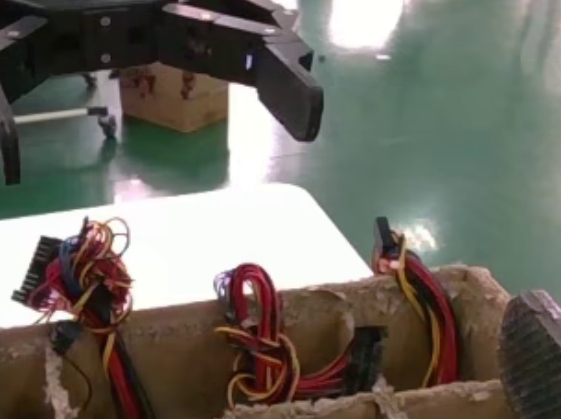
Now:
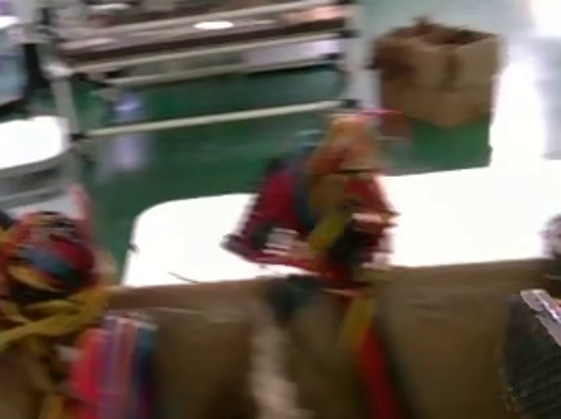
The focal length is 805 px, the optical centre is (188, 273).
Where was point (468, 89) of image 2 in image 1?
[203, 97]
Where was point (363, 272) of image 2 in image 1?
[113, 317]
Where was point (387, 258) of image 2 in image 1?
[127, 306]
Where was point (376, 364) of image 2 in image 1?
[120, 374]
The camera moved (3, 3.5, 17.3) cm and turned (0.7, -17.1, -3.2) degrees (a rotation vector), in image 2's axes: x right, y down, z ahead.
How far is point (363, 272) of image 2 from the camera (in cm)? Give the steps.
Same point in image 1: (113, 317)
Lens distortion: small
With the camera's turn undone = (113, 317) rotated by (-0.7, 17.1, 3.2) degrees = (353, 330)
Disparity in y = 330 − 272 = 58 px
Pixels from centre = 330 − 273 = 57 px
Depth = (focal length × move down − pixels from centre × move ahead) ÷ disparity = (805 × 3.5 − 57 × 17.3) ÷ 58 = (2817.5 − 986.1) ÷ 58 = 1831.4 ÷ 58 = 31.6 cm
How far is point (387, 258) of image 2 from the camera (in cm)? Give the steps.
Same point in image 1: (127, 306)
Lens distortion: small
With the camera's turn undone = (127, 306) rotated by (-0.7, 17.1, 3.2) degrees = (368, 320)
Disparity in y = 320 − 258 = 62 px
Pixels from centre = 320 − 273 = 47 px
Depth = (focal length × move down − pixels from centre × move ahead) ÷ disparity = (805 × 3.5 − 47 × 17.3) ÷ 62 = (2817.5 − 813.1) ÷ 62 = 2004.4 ÷ 62 = 32.3 cm
